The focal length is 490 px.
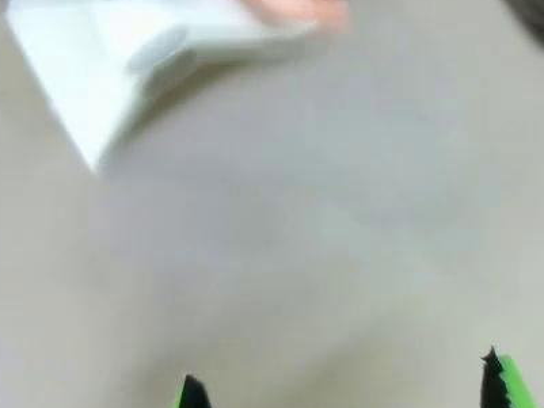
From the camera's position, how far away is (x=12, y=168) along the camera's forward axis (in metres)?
0.229

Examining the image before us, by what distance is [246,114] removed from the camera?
23.4 centimetres

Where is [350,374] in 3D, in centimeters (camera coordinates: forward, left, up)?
(23.2, -3.8, -8.6)

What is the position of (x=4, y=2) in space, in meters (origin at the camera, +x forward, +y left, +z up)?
(0.233, 0.152, 0.115)

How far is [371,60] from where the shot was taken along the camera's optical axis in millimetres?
237

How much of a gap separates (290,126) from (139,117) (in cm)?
7.4

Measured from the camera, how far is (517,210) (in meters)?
0.238

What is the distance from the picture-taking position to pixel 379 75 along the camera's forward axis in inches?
9.31

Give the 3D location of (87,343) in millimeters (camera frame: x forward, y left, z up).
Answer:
(227, 94, -67)

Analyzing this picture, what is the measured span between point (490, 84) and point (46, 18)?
222mm

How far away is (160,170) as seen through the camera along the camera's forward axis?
0.759ft

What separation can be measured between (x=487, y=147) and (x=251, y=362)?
164 mm

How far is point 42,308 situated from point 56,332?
0.55 inches

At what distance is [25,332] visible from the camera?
0.740 feet

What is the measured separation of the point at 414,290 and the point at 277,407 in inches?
3.59

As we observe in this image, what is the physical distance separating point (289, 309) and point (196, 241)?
55 millimetres

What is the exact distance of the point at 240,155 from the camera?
0.764 feet

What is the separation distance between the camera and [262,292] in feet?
0.760
